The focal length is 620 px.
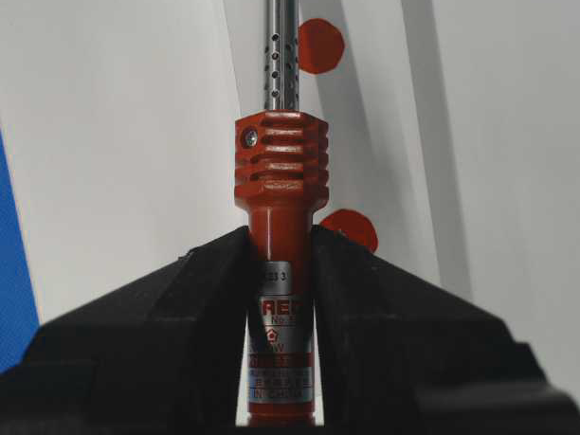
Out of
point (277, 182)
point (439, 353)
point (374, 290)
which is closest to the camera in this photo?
point (439, 353)

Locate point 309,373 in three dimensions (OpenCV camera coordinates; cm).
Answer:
(0.5, 3.7, 14.4)

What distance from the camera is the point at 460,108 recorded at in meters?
0.208

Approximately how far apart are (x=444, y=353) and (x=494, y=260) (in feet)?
0.468

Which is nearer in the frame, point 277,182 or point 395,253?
point 277,182

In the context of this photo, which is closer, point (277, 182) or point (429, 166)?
point (277, 182)

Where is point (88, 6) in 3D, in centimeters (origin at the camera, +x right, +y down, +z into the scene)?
(-7.0, -7.4, 21.4)

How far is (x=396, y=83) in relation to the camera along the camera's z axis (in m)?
0.201

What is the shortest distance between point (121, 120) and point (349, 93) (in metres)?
0.080

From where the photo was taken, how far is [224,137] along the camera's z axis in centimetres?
21.3

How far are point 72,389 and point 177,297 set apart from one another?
28mm

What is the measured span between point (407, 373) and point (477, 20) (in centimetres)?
16.5

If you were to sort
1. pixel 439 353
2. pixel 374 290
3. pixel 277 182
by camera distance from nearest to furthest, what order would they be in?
1. pixel 439 353
2. pixel 374 290
3. pixel 277 182

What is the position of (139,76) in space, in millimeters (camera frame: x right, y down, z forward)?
(-52, -49, 214)

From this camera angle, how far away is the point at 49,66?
0.216 metres

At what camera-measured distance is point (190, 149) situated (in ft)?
0.702

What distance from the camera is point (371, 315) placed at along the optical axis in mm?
84

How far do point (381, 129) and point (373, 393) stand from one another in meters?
0.133

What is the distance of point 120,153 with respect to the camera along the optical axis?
215 mm

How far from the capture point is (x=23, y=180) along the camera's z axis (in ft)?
0.716

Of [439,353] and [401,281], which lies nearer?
[439,353]

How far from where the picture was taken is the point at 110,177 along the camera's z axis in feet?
0.708
